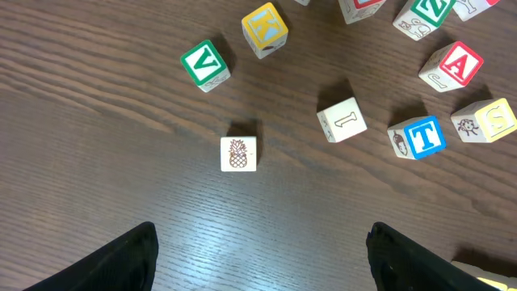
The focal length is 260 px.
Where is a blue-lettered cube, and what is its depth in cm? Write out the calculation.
Pixel: (417, 138)
Edge pixels: (410, 120), (424, 157)
Size in the image = √((424 − 410)² + (157 − 120)²) = 40 px
Actual size ≈ 3.4 cm
Depth = focal length × actual size ÷ size in the image = 260 × 3.4 ÷ 40 = 22.1 cm
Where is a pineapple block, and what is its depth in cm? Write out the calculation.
Pixel: (237, 145)
Edge pixels: (220, 153), (256, 153)
Size in the image = 256 − 220 = 36 px
Actual size ≈ 3.0 cm
Depth = focal length × actual size ÷ size in the image = 260 × 3.0 ÷ 36 = 21.7 cm
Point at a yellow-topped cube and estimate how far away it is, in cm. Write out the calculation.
Pixel: (264, 28)
Edge pixels: (248, 41), (282, 19)
Size in the image = √((282 − 248)² + (41 − 19)²) = 40 px
Actual size ≈ 3.4 cm
Depth = focal length × actual size ÷ size in the image = 260 × 3.4 ÷ 40 = 22.1 cm
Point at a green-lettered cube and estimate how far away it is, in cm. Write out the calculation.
Pixel: (205, 65)
Edge pixels: (190, 76), (220, 56)
Size in the image = √((220 − 190)² + (76 − 56)²) = 36 px
Actual size ≈ 3.0 cm
Depth = focal length × actual size ÷ size in the image = 260 × 3.0 ÷ 36 = 21.7 cm
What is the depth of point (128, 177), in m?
0.255
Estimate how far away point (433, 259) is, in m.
0.066
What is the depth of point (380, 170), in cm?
25.4
